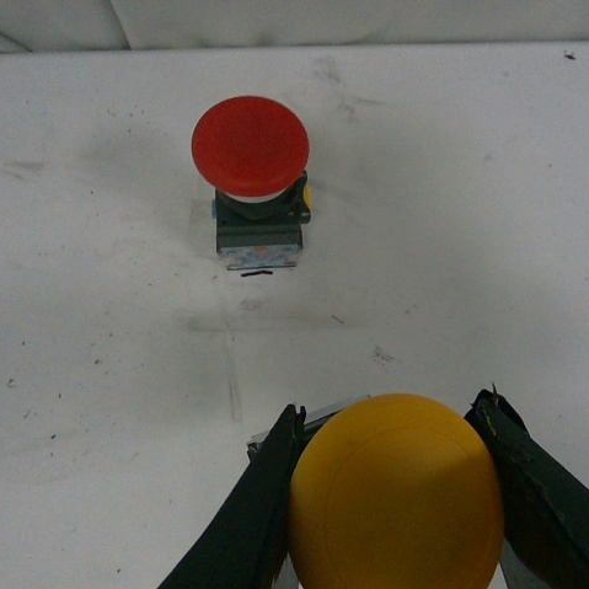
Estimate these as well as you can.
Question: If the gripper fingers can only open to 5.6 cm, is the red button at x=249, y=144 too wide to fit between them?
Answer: No

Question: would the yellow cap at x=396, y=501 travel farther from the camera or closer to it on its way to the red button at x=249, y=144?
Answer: Farther

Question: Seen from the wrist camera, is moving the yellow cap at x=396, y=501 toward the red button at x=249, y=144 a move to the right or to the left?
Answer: Left

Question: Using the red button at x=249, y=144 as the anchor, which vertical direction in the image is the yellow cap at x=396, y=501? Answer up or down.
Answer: Down

